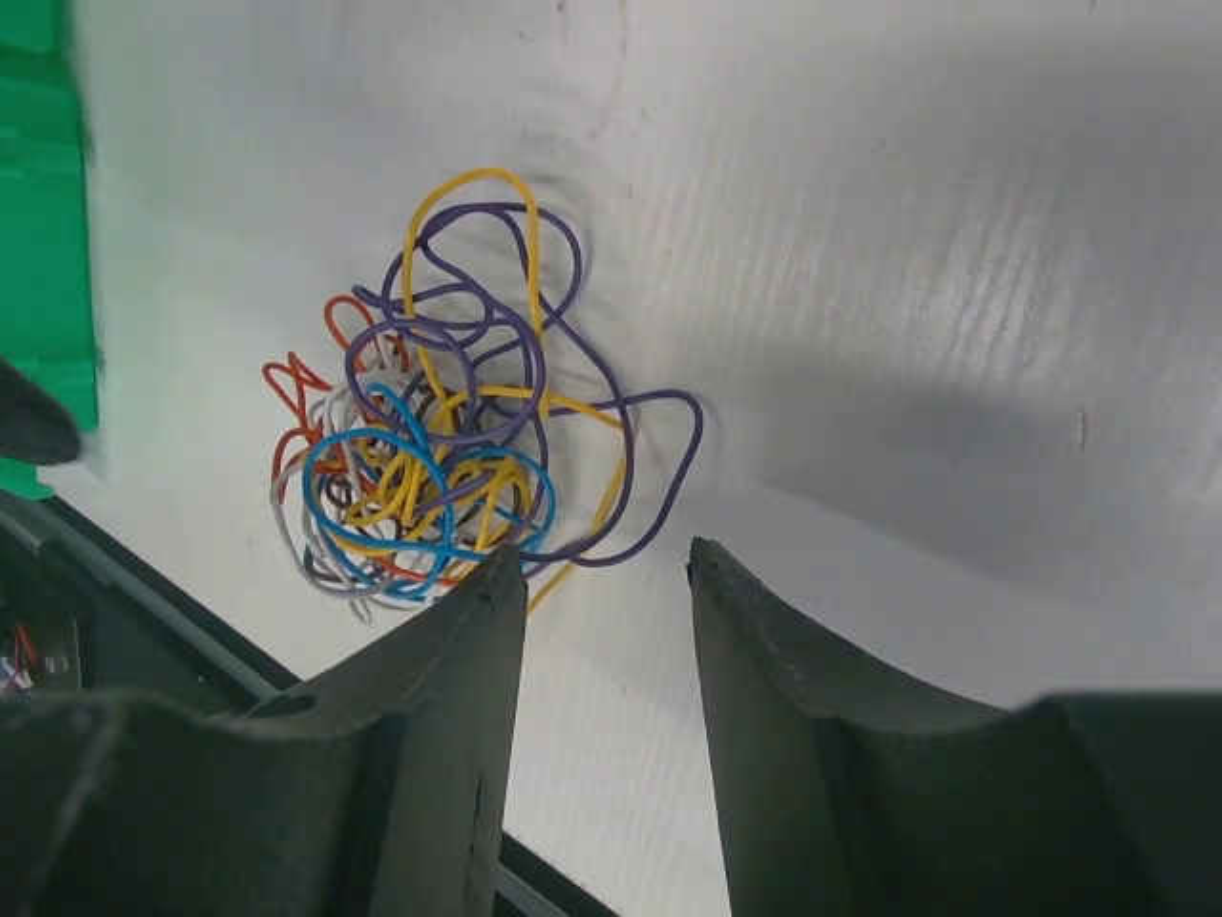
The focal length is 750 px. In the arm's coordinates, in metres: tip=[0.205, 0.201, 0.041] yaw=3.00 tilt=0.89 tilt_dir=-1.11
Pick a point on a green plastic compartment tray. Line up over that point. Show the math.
Green plastic compartment tray: pixel (44, 230)
Spot straight below the gripper: (686, 521)
Gap right in the image ≈ -0.283 m
Gap up in the image ≈ 0.084 m
Image right, in the arm's axes = (cos(yaw), sin(yaw)) = (cos(3.00), sin(3.00)) = (-0.990, 0.141)
Image up, in the arm's axes = (-sin(yaw), cos(yaw)) = (-0.141, -0.990)
Move = gap right * image right + gap up * image up = -0.283 * (-0.990, 0.141) + 0.084 * (-0.141, -0.990) = (0.268, -0.123) m
Goal = tip + move = (0.205, 0.201) + (0.268, -0.123) = (0.473, 0.078) m
Distance to move = sqrt(0.268^2 + (-0.123)^2) = 0.295 m
Lined up before the move (within 0.02 m)? 0.295 >= 0.02, so no
